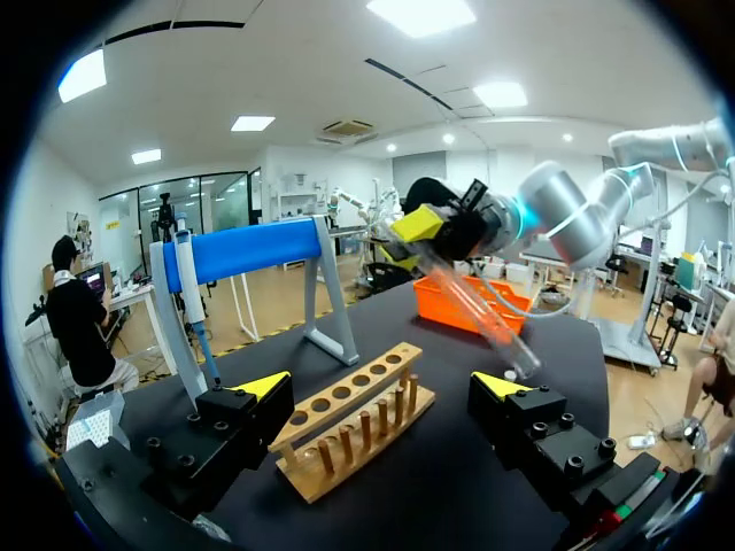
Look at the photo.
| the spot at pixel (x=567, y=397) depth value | 29 cm |
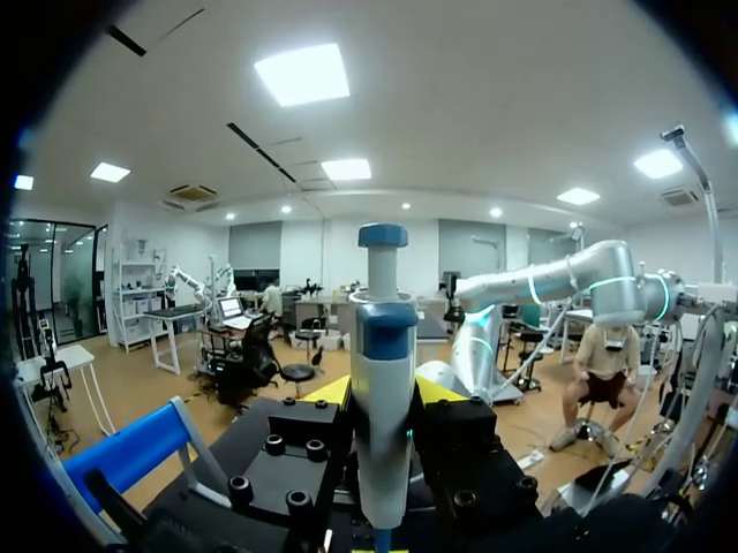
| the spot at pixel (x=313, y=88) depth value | 126 cm |
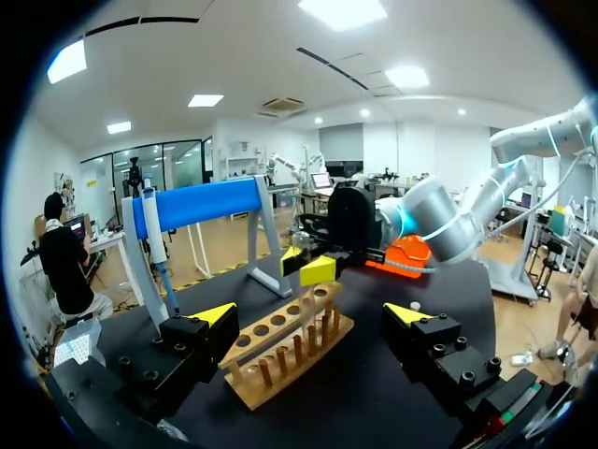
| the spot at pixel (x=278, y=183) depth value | 539 cm |
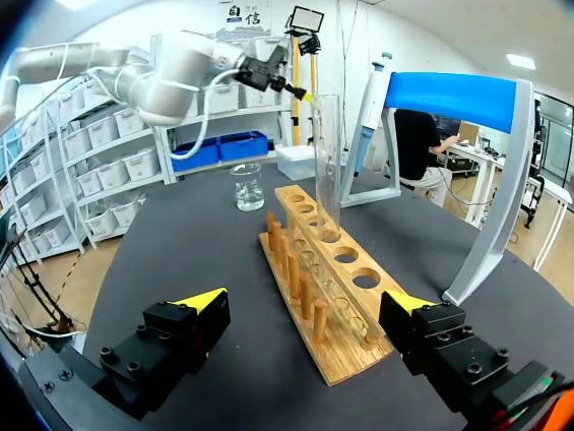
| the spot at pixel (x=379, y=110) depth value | 29 cm |
